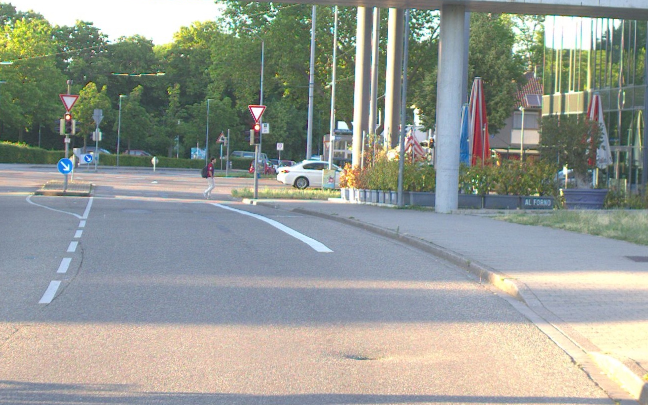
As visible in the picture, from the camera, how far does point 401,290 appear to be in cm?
1892

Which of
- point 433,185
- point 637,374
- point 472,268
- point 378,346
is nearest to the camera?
point 637,374

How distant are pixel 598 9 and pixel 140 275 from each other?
27.5 m

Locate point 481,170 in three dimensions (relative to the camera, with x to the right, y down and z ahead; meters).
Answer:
(4.67, -0.96, 50.99)

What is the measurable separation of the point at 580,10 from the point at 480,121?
7.16 metres

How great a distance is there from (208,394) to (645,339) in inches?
194

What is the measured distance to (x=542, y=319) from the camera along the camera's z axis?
52.4ft

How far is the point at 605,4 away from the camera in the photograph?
44.5m

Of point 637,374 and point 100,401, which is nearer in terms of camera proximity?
point 100,401

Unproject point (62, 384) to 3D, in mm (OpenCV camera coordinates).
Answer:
(-1710, 1180, 11187)

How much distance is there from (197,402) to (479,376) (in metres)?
2.34

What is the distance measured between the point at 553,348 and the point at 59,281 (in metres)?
7.80

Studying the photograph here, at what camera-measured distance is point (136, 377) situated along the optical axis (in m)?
11.5

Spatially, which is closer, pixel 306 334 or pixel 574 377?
pixel 574 377

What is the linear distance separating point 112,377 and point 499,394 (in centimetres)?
261

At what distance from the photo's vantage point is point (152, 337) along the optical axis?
14.0 meters

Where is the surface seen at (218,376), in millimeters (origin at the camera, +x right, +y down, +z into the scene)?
(-715, 1176, 11677)

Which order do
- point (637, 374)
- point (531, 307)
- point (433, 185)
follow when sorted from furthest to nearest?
point (433, 185)
point (531, 307)
point (637, 374)

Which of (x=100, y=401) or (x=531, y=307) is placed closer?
(x=100, y=401)

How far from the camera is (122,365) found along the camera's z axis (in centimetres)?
1213

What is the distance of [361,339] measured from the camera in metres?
14.1

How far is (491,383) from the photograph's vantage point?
11432mm

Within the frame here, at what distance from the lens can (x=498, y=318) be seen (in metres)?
16.0
